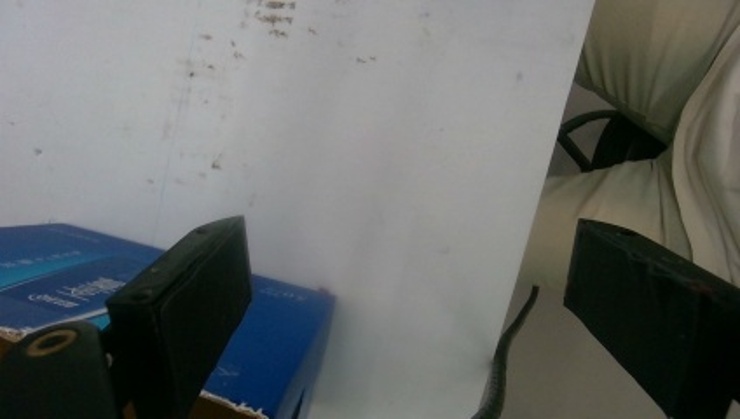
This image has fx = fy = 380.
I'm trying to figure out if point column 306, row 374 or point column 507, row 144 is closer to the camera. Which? Point column 306, row 374
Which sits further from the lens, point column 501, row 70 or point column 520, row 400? Point column 520, row 400
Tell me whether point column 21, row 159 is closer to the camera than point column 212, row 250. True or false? False
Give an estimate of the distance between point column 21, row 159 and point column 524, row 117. 42.0 cm
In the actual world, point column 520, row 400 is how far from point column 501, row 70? 94.0 cm
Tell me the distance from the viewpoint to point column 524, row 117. 29.0 cm
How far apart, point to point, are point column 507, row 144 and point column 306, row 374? 21.8 cm
